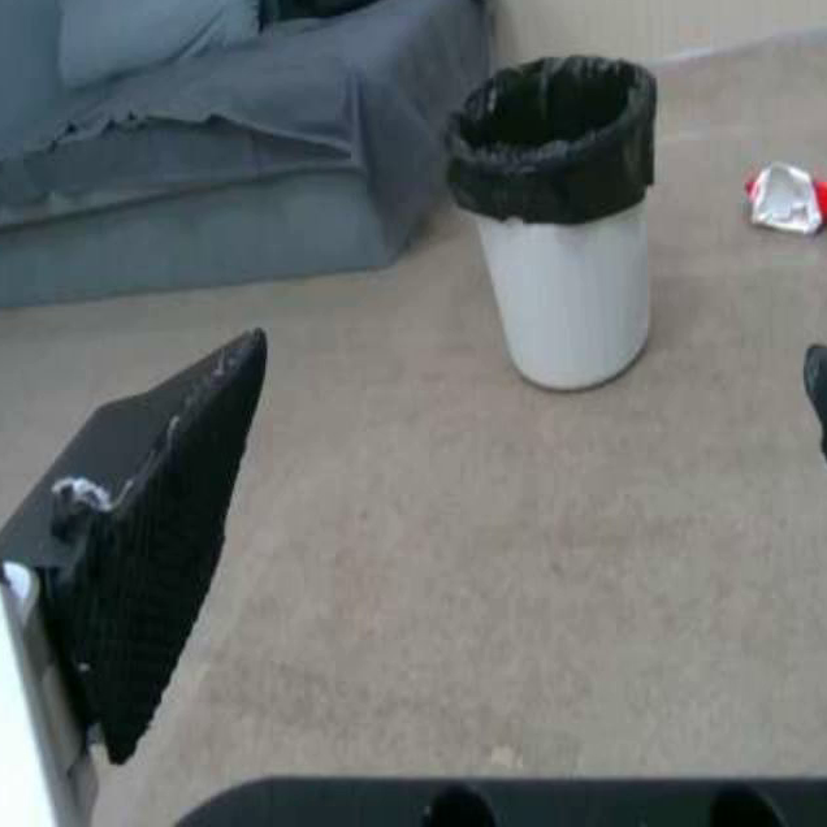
Question: For the trash bin and the garbage at (792, 200), whose distance to the camera is larger?
Answer: the garbage

Question: Measure how far the garbage at (792, 200) and the trash bin at (536, 181) are from each other.
Answer: ~47.4 cm

Question: Planning a pinch grasp on the trash bin: how wide is it?
Answer: ~19.9 cm

